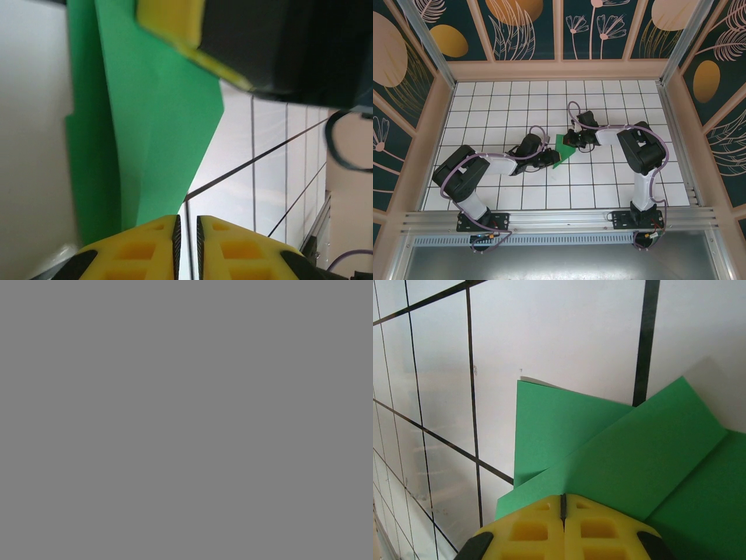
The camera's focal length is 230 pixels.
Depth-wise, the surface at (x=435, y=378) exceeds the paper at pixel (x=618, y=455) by 9.7 cm.
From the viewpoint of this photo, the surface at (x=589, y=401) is 7.9 cm away.
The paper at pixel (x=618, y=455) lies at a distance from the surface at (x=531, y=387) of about 4.6 cm.
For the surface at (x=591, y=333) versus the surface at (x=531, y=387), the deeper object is the surface at (x=531, y=387).
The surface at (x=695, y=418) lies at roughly 5.7 cm from the camera.
